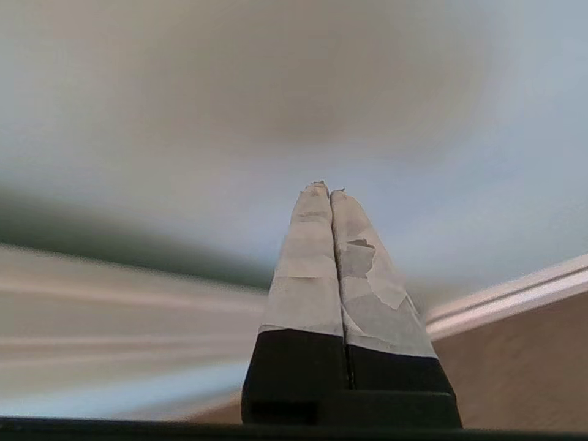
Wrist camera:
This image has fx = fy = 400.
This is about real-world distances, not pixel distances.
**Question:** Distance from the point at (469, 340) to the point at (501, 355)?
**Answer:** Somewhere around 6.2 cm.

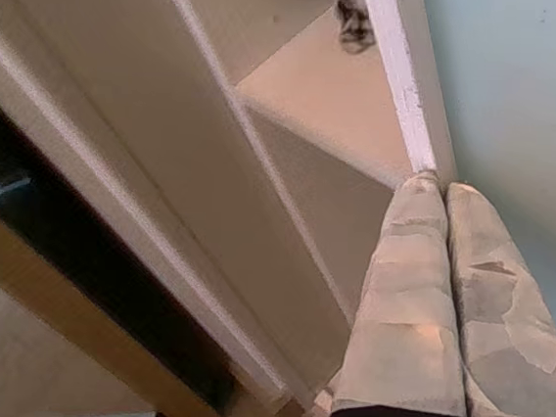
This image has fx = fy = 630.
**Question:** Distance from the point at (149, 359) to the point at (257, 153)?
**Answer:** Somewhere around 33.4 cm.

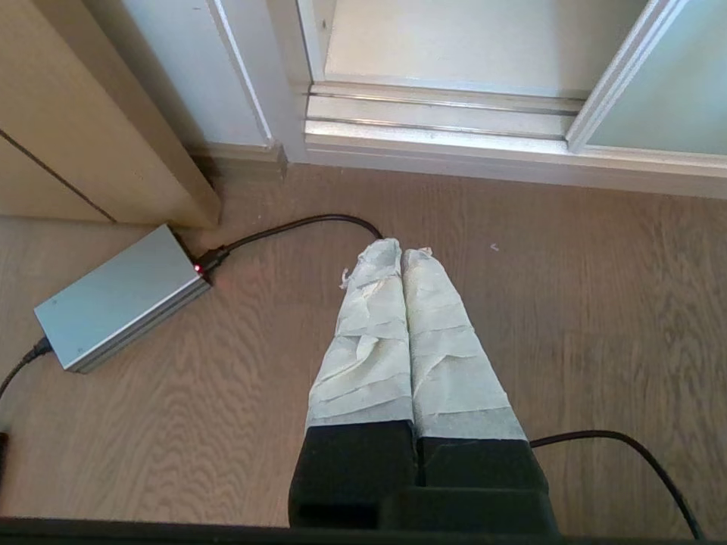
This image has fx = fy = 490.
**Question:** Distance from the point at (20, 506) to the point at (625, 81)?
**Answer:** Somewhere around 89.5 cm.

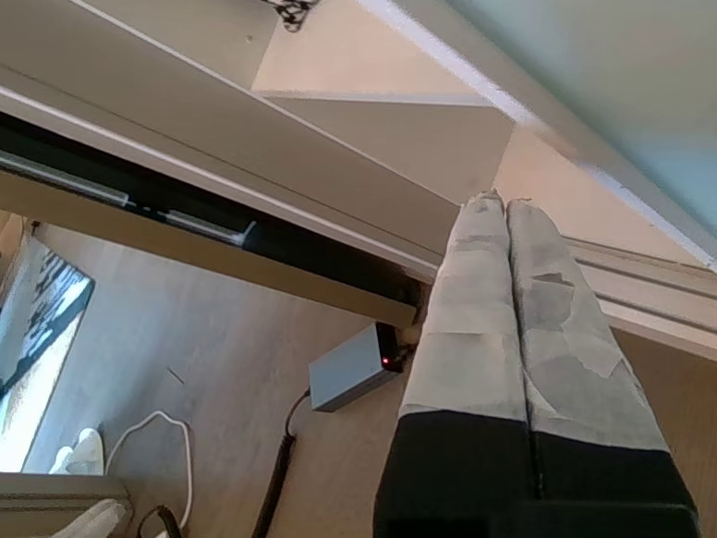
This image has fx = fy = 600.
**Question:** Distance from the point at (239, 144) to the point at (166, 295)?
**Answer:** Somewhere around 136.4 cm.

